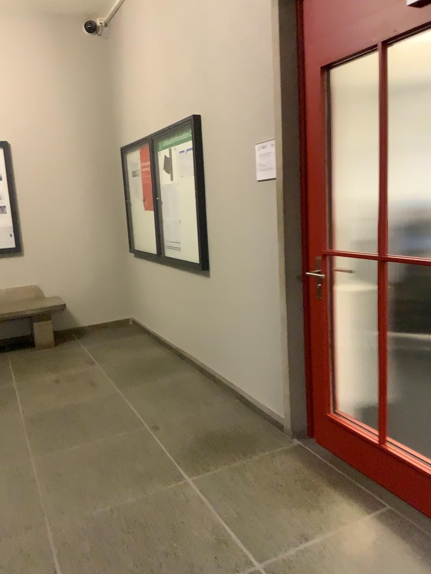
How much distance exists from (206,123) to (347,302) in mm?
1571

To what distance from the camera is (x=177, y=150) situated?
12.8 ft

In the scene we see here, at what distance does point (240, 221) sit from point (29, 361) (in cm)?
259

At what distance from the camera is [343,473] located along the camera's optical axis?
2.41m

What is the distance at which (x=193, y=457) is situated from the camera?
2639mm

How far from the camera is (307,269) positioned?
2.53 metres

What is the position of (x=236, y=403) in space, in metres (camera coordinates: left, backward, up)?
(-0.15, -3.30, -0.85)

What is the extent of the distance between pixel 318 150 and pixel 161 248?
2.38 m

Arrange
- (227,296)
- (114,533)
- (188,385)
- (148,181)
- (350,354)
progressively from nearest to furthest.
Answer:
1. (114,533)
2. (350,354)
3. (227,296)
4. (188,385)
5. (148,181)

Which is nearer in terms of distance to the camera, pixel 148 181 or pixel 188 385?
pixel 188 385

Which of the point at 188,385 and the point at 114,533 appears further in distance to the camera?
the point at 188,385

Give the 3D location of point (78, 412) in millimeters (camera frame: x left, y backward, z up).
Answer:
(940, -3301, -913)

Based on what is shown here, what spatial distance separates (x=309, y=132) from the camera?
2.43 meters

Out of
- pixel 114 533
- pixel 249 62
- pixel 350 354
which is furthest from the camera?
pixel 350 354

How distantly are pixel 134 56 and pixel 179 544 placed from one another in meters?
4.36

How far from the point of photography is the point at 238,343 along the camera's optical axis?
130 inches

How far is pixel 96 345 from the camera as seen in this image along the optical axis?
191 inches

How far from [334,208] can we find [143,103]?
9.04 feet

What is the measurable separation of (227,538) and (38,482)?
1.09 metres

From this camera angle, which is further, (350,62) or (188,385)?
(188,385)

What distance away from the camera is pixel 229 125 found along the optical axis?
121 inches

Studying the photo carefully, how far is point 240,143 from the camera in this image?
298 cm

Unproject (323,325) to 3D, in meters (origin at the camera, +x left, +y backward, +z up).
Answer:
(-0.56, -2.47, -0.23)
